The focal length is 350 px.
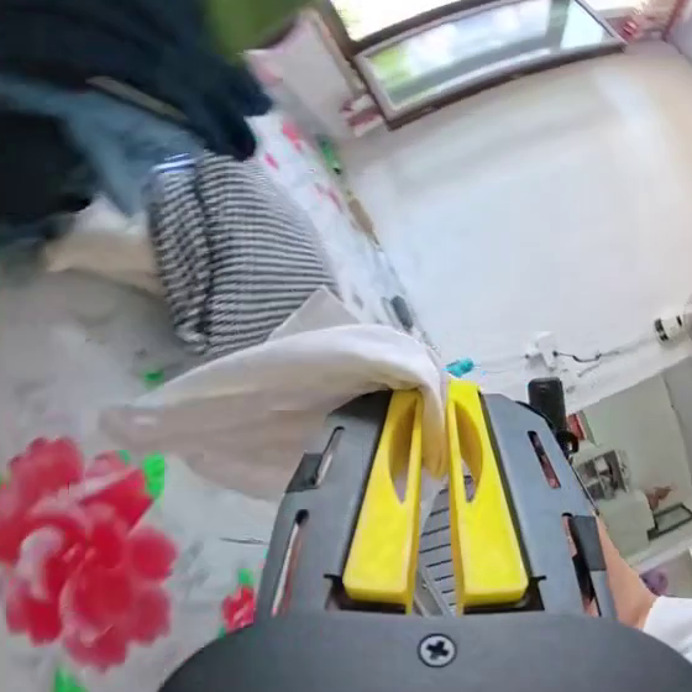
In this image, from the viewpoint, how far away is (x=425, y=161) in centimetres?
165.9

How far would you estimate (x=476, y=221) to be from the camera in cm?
158.5

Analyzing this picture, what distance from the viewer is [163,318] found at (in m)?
0.445

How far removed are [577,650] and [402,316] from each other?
162.6 cm

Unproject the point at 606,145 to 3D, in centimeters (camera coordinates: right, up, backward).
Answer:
(120.6, 107.2, -126.8)

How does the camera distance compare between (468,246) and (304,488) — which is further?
(468,246)

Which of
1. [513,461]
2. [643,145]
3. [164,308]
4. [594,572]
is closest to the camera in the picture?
[594,572]

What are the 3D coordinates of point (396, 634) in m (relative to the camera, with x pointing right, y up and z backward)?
(0.005, -0.045, -0.043)

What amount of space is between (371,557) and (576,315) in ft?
5.722

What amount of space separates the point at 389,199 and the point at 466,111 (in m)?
0.629

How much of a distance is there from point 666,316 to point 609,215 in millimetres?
585

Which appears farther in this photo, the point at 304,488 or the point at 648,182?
the point at 648,182

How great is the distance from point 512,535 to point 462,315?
1.689 m

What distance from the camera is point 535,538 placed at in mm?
58

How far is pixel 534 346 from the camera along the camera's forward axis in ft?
4.984

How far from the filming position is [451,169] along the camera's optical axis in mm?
1612

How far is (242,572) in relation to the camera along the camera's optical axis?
1.116 ft

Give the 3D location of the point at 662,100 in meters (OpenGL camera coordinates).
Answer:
(1.537, 1.424, -1.082)

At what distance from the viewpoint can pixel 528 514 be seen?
0.207 feet

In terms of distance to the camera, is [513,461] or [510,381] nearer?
[513,461]

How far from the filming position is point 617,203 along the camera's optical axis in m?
1.279

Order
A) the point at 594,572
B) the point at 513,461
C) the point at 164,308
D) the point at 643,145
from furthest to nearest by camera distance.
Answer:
the point at 643,145
the point at 164,308
the point at 513,461
the point at 594,572

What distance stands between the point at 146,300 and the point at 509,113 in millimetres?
1861
